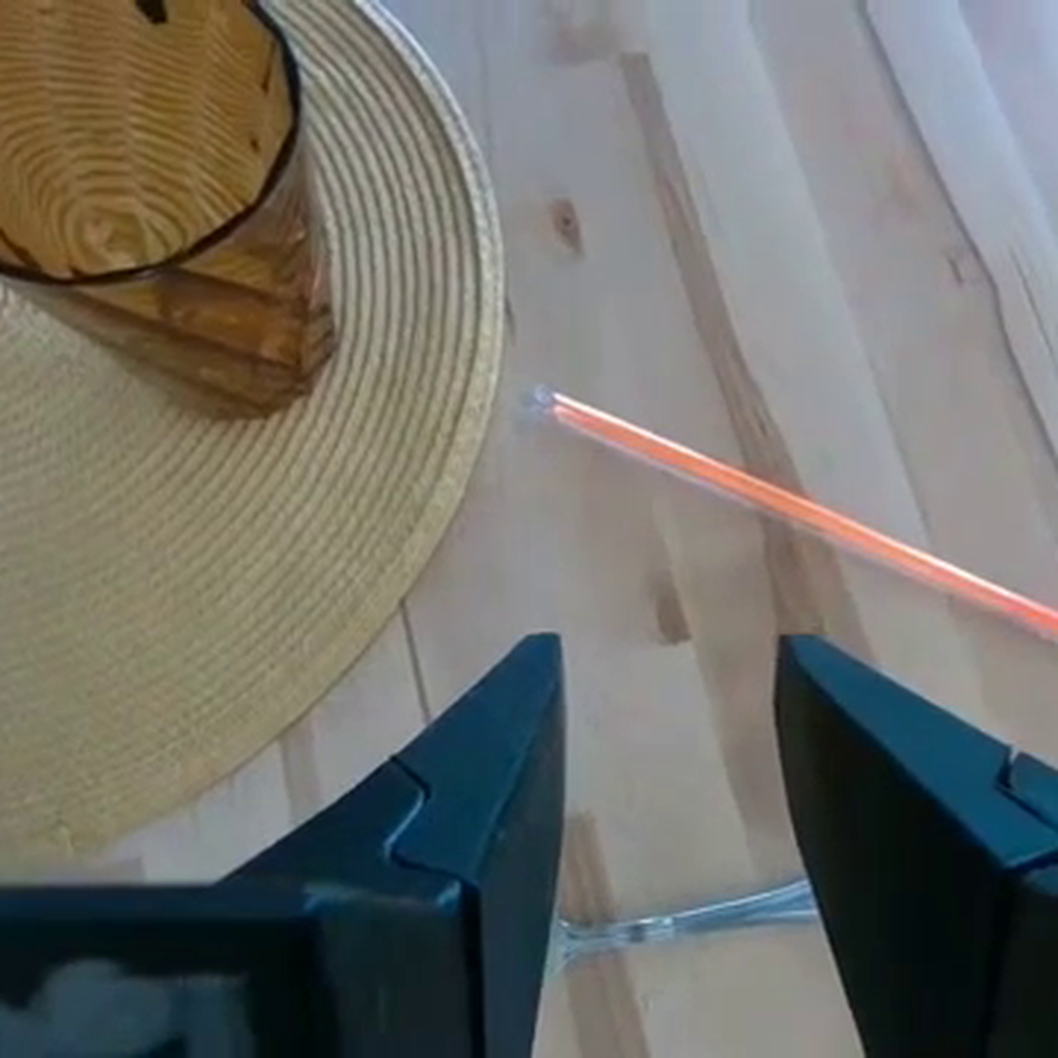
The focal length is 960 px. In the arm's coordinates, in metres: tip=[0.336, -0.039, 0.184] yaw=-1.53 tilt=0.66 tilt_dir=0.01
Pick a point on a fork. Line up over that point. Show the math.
Fork: pixel (683, 927)
Spot straight below the gripper: (617, 772)
Offset right in the image ~ 0.019 m
Offset up in the image ~ -0.044 m
Image right, in the arm's axes = (cos(yaw), sin(yaw)) = (cos(-1.53), sin(-1.53)) = (0.041, -0.999)
Image up, in the arm's axes = (-sin(yaw), cos(yaw)) = (0.999, 0.041)
Move = offset right * image right + offset up * image up = 0.019 * (0.041, -0.999) + (-0.044) * (0.999, 0.041) = (-0.043, -0.021) m
Goal = tip + move = (0.336, -0.039) + (-0.043, -0.021) = (0.293, -0.060) m
Length of the move = sqrt((-0.043)**2 + (-0.021)**2) = 0.048 m
Already lined up (within 0.02 m)? 0.048 >= 0.02, so no
